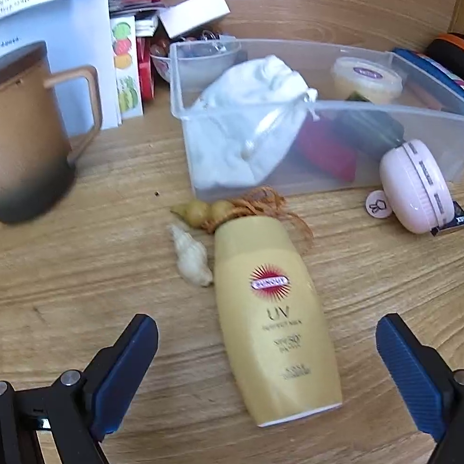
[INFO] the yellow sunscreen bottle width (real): 1.8 inches
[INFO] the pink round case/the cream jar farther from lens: The cream jar
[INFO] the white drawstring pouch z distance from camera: 5.5 inches
